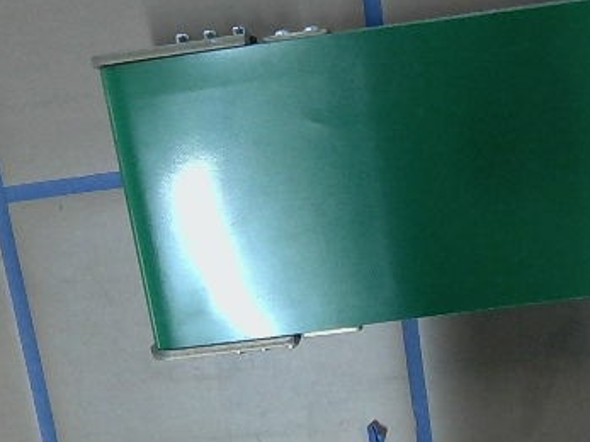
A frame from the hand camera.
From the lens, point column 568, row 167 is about 37.9 cm away.
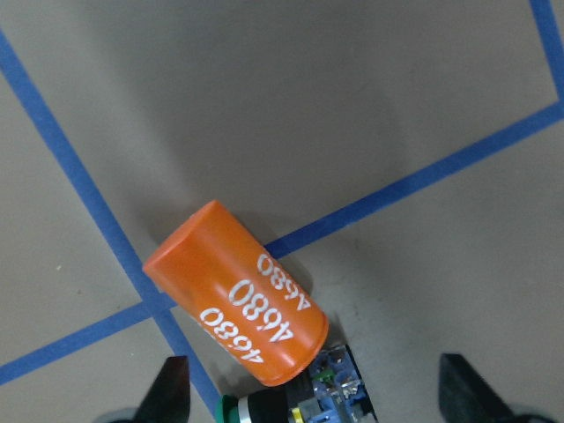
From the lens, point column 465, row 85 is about 20.2 cm away.
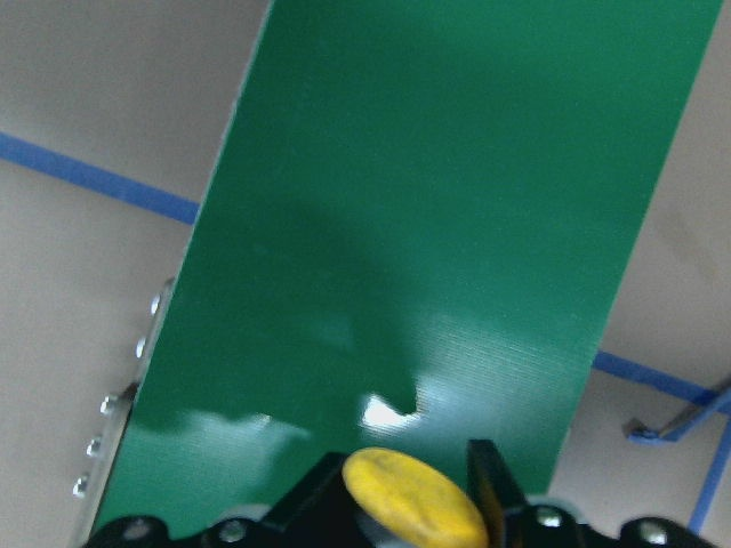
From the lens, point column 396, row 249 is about 17.6 cm away.
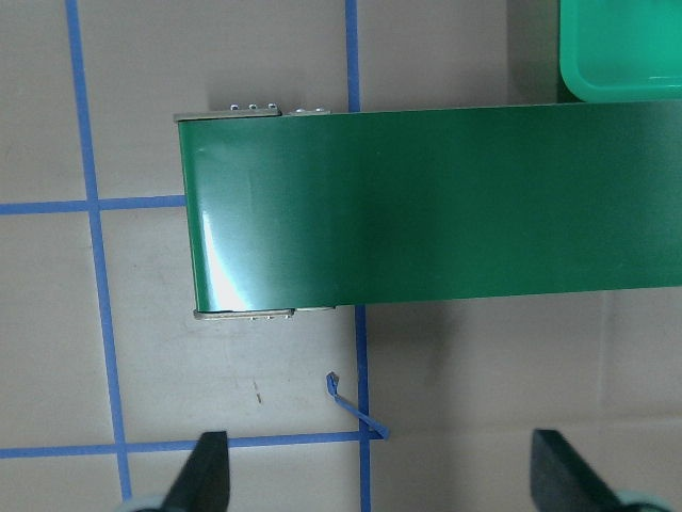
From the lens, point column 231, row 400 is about 48.1 cm away.
